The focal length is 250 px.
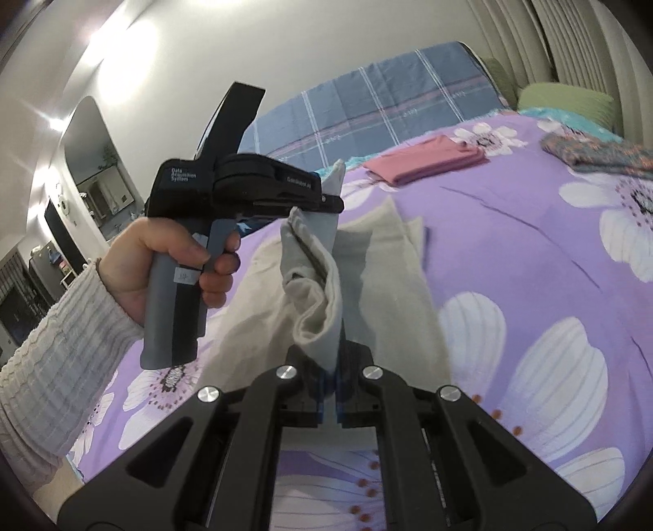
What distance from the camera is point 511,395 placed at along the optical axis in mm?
104

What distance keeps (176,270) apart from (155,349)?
5.4cm

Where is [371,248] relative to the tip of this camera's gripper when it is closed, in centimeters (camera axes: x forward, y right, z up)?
(13.1, 4.5, 4.7)

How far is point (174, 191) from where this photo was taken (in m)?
0.12

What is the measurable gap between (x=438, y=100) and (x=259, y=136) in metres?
0.88

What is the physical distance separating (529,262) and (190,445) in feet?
0.76

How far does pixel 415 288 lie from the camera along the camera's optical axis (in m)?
0.19

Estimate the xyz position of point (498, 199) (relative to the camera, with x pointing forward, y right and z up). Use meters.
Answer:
(0.230, 0.194, 0.067)

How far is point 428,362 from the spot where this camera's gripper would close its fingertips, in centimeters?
6.8

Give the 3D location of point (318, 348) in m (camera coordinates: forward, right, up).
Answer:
(0.089, -0.003, -0.033)

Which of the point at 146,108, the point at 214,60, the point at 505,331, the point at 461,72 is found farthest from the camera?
the point at 146,108

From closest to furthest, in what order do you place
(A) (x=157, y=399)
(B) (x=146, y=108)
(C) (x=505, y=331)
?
(C) (x=505, y=331) → (A) (x=157, y=399) → (B) (x=146, y=108)

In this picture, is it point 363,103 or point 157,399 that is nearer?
point 157,399

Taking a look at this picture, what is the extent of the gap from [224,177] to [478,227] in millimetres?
227

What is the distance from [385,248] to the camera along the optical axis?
25.2 cm

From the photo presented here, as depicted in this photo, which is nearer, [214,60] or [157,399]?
[157,399]

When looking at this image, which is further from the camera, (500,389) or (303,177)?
(303,177)

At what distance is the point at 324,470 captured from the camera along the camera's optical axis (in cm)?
11.9

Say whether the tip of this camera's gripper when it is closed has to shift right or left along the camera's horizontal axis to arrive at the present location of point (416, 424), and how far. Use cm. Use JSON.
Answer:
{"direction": "right", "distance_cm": 2.3}

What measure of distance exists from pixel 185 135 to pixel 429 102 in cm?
152.0

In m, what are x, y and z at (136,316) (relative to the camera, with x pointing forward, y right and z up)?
(0.141, -0.139, -0.042)

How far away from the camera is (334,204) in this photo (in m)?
0.24

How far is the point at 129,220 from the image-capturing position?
302.1 centimetres

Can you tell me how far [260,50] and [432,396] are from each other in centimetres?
164.1

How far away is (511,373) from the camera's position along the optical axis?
114mm

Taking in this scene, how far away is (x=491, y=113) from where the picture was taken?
750mm

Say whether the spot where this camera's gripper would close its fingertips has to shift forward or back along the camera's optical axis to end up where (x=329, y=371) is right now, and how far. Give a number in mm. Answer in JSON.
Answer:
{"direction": "back", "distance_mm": 44}
